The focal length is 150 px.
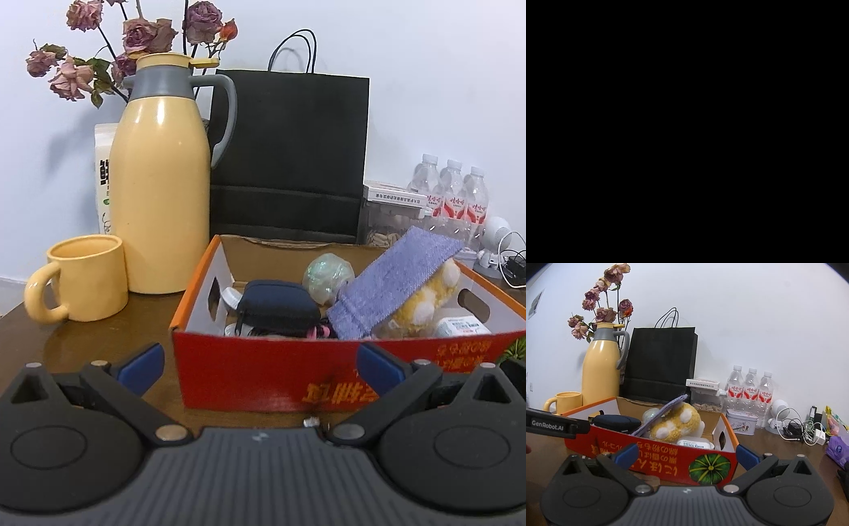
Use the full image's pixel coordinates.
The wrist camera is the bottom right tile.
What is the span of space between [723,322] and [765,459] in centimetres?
59.4

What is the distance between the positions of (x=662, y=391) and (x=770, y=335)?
0.495m

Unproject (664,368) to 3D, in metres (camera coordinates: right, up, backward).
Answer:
(-0.081, 0.137, -0.496)

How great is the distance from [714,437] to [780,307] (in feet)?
2.061

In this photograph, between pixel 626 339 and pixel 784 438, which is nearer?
pixel 626 339

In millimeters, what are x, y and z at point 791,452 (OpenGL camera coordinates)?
(300, -126, -348)

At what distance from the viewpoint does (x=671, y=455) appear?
19.7 centimetres

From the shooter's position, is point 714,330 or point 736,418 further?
point 714,330

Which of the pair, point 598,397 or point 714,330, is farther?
point 714,330

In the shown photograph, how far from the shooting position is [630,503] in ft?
0.145

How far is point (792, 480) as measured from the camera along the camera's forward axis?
0.172ft

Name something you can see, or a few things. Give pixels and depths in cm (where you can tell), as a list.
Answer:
- dark blue pouch (615, 422): 27.5 cm
- yellow plush toy (675, 425): 26.6 cm
- white packet (696, 443)
- purple pack (838, 448)
- tin (741, 422): 45.8 cm
- purple cloth (657, 418): 27.0 cm

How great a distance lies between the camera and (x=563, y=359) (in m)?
0.704

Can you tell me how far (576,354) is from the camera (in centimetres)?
67.6

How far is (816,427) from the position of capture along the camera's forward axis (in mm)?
459

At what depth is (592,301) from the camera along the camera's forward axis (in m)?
0.413

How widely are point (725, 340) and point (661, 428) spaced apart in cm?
46.1

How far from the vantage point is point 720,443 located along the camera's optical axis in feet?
1.003
